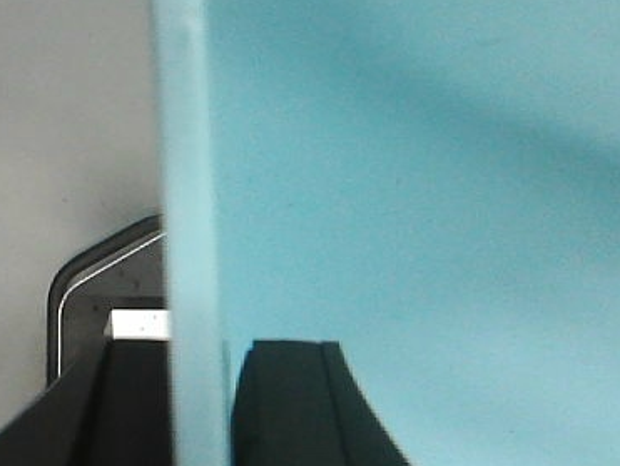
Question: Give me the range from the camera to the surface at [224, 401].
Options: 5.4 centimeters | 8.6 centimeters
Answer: 8.6 centimeters

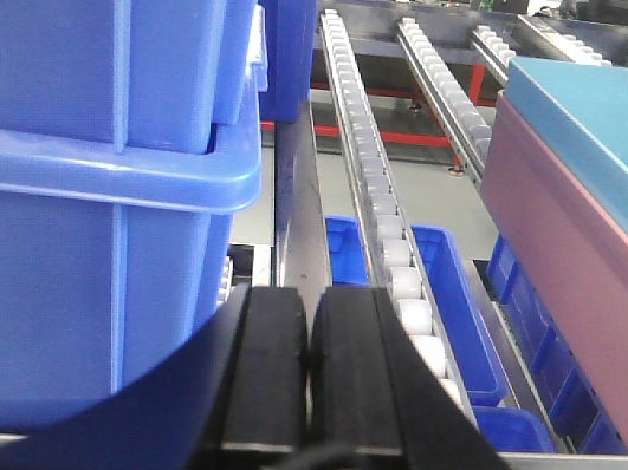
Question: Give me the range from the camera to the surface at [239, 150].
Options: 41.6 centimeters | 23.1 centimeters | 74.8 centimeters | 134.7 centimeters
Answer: 23.1 centimeters

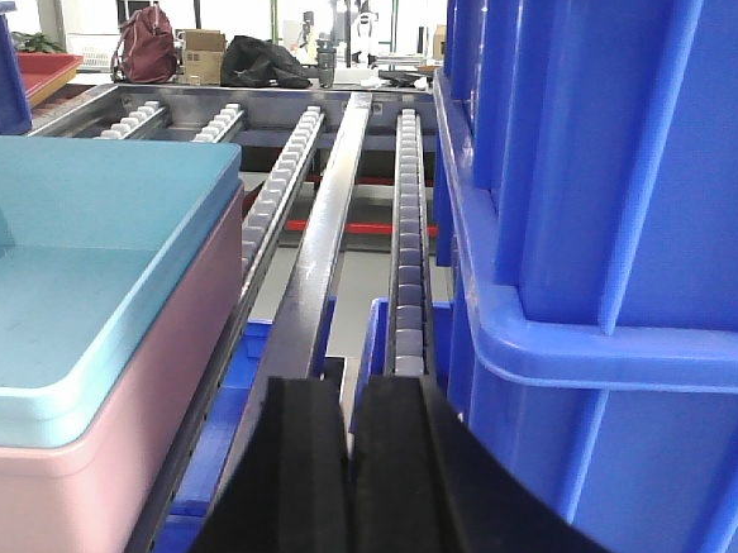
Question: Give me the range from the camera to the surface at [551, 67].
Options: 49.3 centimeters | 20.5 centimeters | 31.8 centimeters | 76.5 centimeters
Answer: 20.5 centimeters

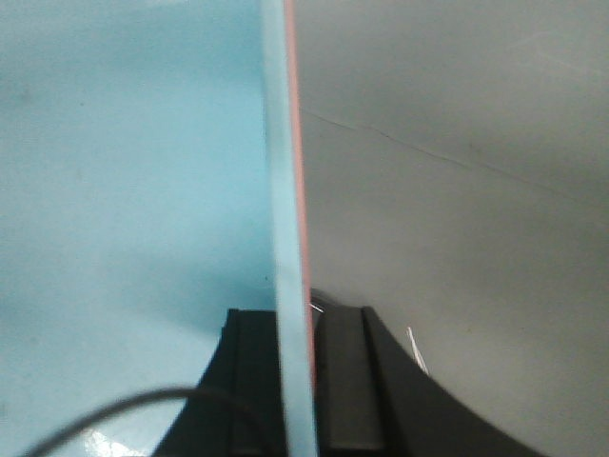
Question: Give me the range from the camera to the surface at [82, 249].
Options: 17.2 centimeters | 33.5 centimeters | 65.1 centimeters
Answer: 17.2 centimeters

